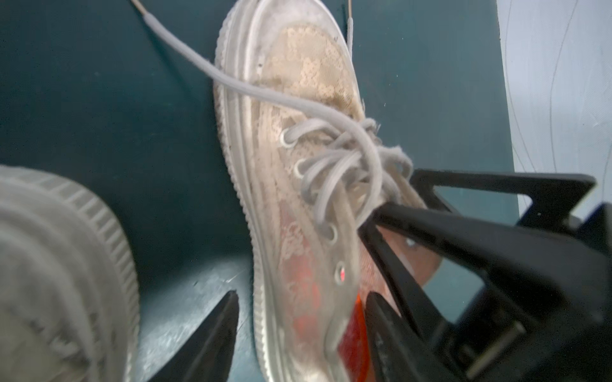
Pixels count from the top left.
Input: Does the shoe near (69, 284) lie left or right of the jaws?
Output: Left
